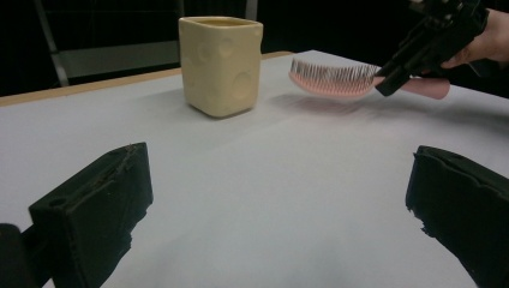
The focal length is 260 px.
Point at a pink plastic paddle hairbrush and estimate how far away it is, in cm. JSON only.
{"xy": [329, 81], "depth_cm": 35.6}
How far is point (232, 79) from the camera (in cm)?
31.0
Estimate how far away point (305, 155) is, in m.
0.277
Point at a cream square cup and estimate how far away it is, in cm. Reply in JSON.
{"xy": [220, 39], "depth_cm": 27.8}
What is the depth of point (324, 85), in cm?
35.7
